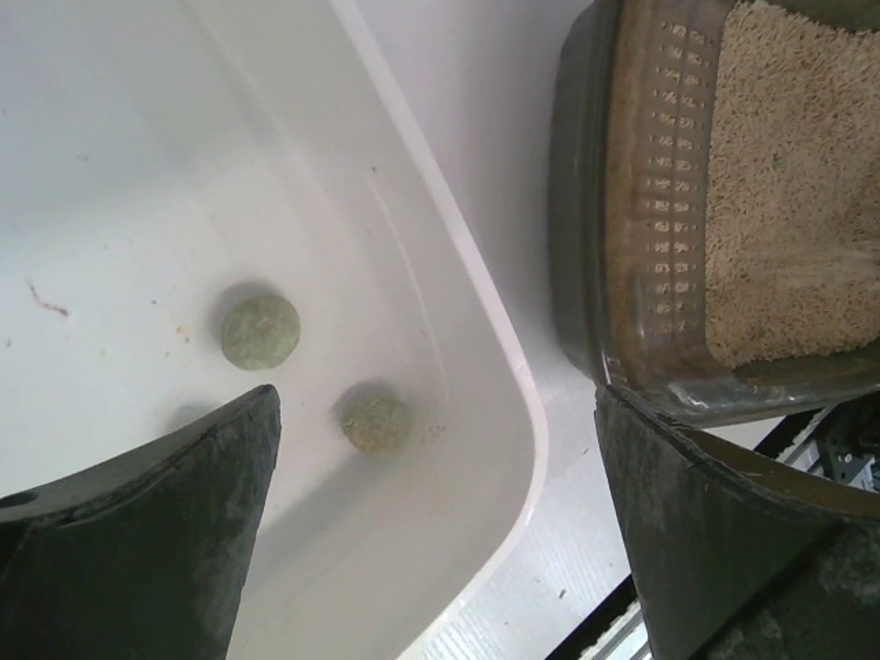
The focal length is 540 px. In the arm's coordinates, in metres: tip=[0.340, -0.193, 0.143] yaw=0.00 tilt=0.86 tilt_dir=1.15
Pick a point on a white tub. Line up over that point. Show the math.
White tub: at (202, 150)
Spot straight below the gripper: (330, 343)
Gap right in the picture ~ -0.052 m
Gap up in the picture ~ 0.088 m
Picture right, in the arm's axes = (cos(yaw), sin(yaw)) = (cos(0.00), sin(0.00)) = (1.000, 0.000)
Picture up, in the arm's axes = (-sin(yaw), cos(yaw)) = (0.000, 1.000)
Move = gap right * picture right + gap up * picture up = -0.052 * (1.000, 0.000) + 0.088 * (0.000, 1.000) = (-0.052, 0.088) m
New position = tip + move = (0.340, -0.193) + (-0.052, 0.088) = (0.288, -0.105) m
Length of the move = sqrt((-0.052)**2 + 0.088**2) = 0.102 m
Already lined up (within 0.02 m)? 0.102 >= 0.02, so no
